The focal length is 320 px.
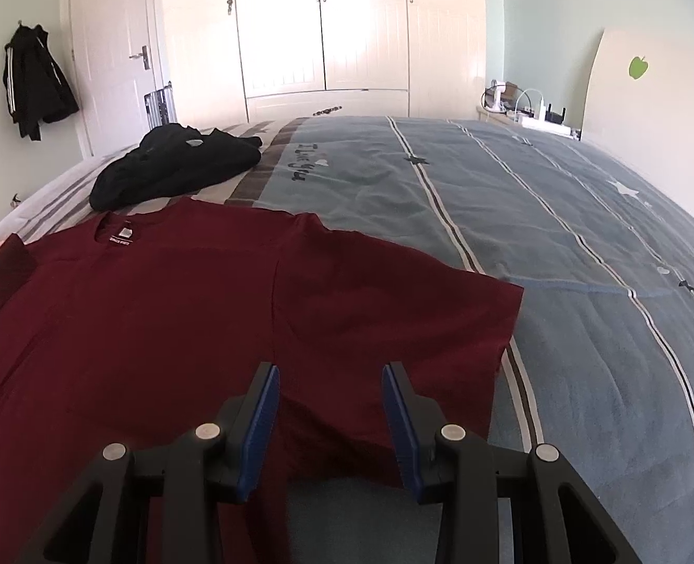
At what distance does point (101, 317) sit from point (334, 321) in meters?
0.200

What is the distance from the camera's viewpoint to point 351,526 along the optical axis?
0.388 ft

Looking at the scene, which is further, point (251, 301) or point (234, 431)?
point (251, 301)

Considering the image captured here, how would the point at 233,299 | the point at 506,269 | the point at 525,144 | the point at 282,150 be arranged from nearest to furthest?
the point at 233,299, the point at 506,269, the point at 282,150, the point at 525,144

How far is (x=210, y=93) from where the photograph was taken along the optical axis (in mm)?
1299

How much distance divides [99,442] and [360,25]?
162.0 centimetres

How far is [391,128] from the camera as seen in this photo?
0.706m

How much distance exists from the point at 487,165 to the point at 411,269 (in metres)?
0.393

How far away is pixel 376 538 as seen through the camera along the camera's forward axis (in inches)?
4.46

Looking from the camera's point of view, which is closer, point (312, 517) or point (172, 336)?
point (312, 517)

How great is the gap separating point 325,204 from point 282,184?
0.097m

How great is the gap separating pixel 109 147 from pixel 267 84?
1605 mm

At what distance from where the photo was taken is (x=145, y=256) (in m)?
0.287

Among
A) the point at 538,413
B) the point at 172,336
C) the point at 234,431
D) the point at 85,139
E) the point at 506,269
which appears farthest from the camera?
the point at 85,139

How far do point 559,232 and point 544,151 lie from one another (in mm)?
458

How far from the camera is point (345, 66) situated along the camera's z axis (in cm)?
125.4

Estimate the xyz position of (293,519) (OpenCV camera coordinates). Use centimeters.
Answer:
(-2.4, 11.2, 12.1)

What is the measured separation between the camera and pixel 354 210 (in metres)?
0.373

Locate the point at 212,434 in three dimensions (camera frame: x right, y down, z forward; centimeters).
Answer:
(-3.4, 3.9, 7.0)

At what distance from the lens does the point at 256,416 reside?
0.265 ft

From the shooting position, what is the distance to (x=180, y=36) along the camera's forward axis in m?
1.086

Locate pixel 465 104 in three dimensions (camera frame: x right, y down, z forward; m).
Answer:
(0.587, -0.867, 1.338)

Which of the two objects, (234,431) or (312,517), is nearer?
(234,431)
